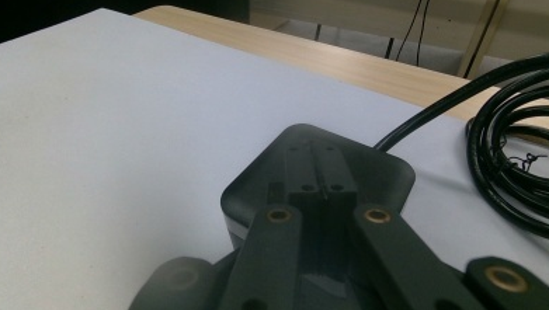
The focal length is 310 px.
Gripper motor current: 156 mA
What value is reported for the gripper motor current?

156 mA

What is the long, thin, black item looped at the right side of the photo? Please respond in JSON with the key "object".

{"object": "cable"}

camera to the point at 315,171 distance pls

8.8 centimetres

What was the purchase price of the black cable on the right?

The price of the cable cannot be determined from the photo.

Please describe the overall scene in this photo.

A dark gripper reaches over a dark, rounded, square-shaped object resting on a white surface. A black cable extends from the object and lies in loops on the right. The edge of a light wood-coloured surface is visible in the background.

